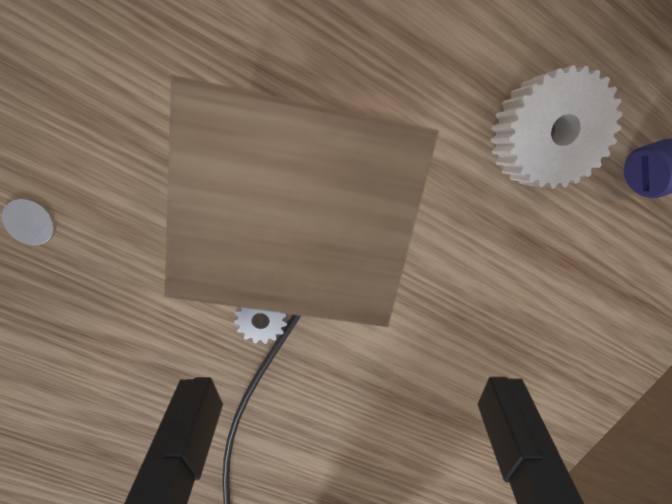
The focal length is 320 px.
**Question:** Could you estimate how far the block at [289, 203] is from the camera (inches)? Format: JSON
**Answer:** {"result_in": 2.9}

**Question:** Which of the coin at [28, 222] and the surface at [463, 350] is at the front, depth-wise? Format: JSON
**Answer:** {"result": "coin at [28, 222]"}

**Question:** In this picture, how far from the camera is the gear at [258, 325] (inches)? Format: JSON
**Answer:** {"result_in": 6.1}

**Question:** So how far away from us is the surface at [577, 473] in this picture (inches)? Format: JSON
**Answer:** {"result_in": 44.3}

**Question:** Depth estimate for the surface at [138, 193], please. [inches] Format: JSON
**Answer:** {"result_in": 5.5}

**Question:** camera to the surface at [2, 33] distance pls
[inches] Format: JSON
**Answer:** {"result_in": 4.7}

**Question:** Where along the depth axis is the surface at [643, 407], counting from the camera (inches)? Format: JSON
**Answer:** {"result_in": 41.3}

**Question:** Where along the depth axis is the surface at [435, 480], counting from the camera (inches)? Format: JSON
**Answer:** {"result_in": 7.9}

